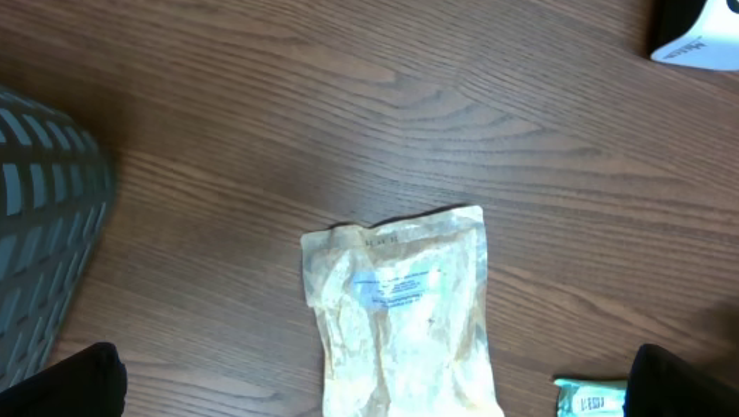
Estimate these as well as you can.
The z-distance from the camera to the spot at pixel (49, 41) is 336 mm.
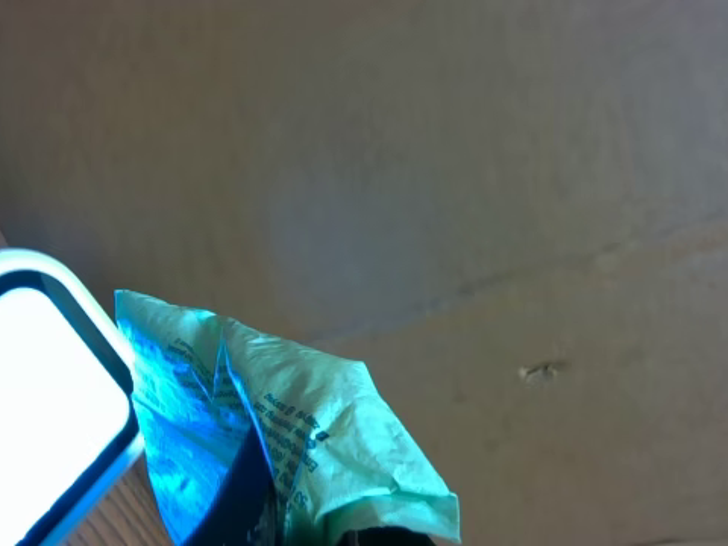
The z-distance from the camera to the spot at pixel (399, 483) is 71 mm.
